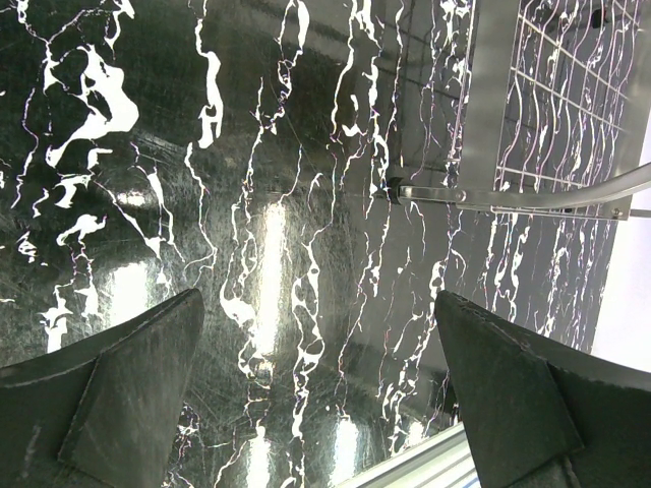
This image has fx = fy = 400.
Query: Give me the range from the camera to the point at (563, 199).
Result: 23.0 centimetres
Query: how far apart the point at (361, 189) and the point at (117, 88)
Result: 17.8 centimetres
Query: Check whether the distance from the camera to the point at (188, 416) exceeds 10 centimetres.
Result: Yes
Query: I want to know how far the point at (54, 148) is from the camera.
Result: 18.1 centimetres
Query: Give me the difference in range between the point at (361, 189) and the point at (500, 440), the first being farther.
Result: 21.4 centimetres
